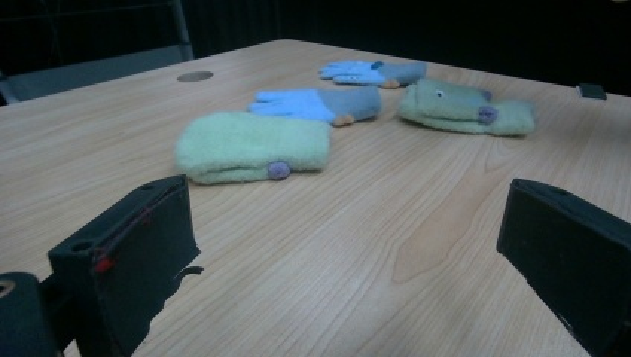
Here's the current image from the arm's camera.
**How long is it, the green mitten at <237, 146> (cm)?**
10.7cm.

**Order the green mitten at <237, 146> and the blue glove at <335, 107> by distance to the camera: which is closest?**
The green mitten.

